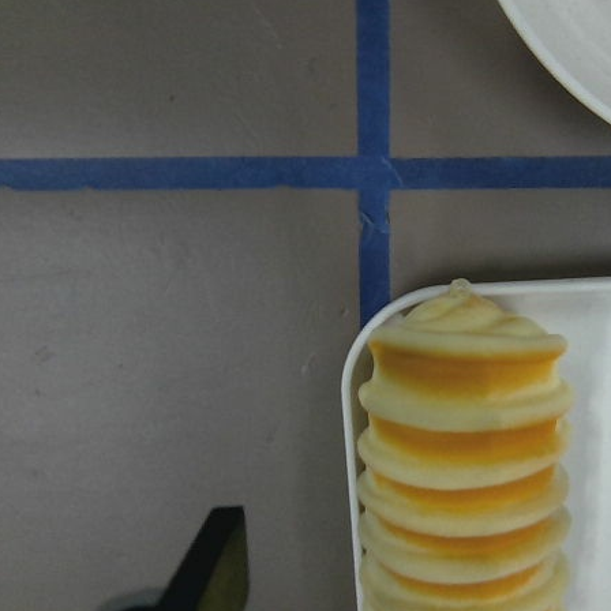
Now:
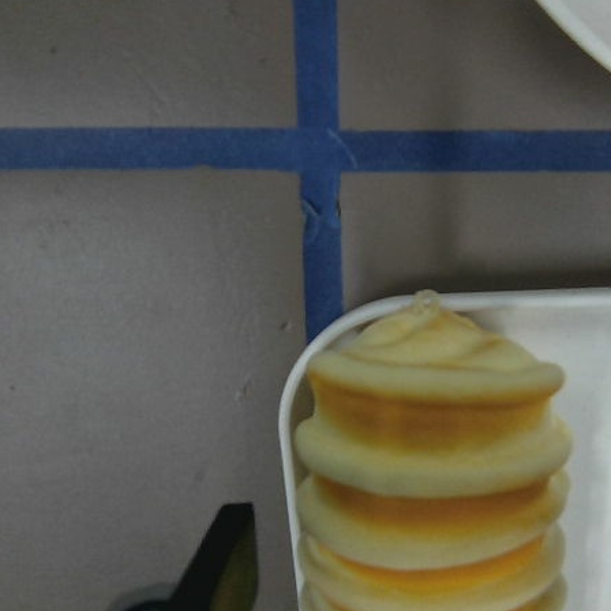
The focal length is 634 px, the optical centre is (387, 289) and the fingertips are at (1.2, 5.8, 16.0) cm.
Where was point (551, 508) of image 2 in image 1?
[558, 445]
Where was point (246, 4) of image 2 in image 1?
[321, 64]
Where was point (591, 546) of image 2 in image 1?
[589, 491]
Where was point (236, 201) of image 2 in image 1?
[308, 213]
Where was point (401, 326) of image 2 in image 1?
[441, 306]
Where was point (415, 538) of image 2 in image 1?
[457, 464]
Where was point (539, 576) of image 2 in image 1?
[550, 500]
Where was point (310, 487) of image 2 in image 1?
[371, 432]
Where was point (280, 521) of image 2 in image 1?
[336, 476]
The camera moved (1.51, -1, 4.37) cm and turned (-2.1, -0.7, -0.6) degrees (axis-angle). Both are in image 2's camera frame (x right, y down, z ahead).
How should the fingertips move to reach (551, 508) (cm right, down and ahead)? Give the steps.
Same point in image 1: (558, 445)
Lens distortion: small
Without the rotation = (558, 445) rotated by (2.1, 0.7, 0.6) degrees = (563, 423)
Shift in y = 423 - 508 = -85 px
Pixels from centre = 423 - 289 = 134 px
Depth = (focal length · move down - pixels from centre · move ahead) / shift = (634 · (-1) - 134 · 4.37) / (-85) = (-634 - 585.58) / (-85) = -1219.58 / (-85) = 14.3 cm
Right of the camera = (x - centre x) · depth / focal length = (551 - 387) · 14.3 / 634 = 3.7 cm
Down from the camera = (y - centre y) · depth / focal length = (508 - 289) · 14.3 / 634 = 4.9 cm
From the fingertips = (right, down, depth) - fingertips = (3.7, 4.9, 14.3) - (1.2, 5.8, 16.0) = (2.5, -0.9, -1.7) cm
Between the fingers? maybe
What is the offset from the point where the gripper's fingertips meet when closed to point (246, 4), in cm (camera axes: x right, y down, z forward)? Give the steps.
Same point in image 1: (321, 64)
Lens distortion: small
Without the rotation = (321, 64) rotated by (2.1, 0.7, 0.6) degrees = (330, 37)
Shift in x = 330 - 246 = 84 px
Pixels from centre = 330 - 387 = -57 px
Depth = (focal length · move right - pixels from centre · move ahead) / shift = (634 · 1.51 - (-57) · 4.37) / 84 = (957.34 - (-249.09)) / 84 = 1206.43 / 84 = 14.4 cm
Right of the camera = (x - centre x) · depth / focal length = (246 - 387) · 14.4 / 634 = -3.2 cm
Down from the camera = (y - centre y) · depth / focal length = (4 - 289) · 14.4 / 634 = -6.5 cm
From the fingertips = (right, down, depth) - fingertips = (-3.2, -6.5, 14.4) - (1.2, 5.8, 16.0) = (-4.4, -12.3, -1.6) cm
Between the fingers? no
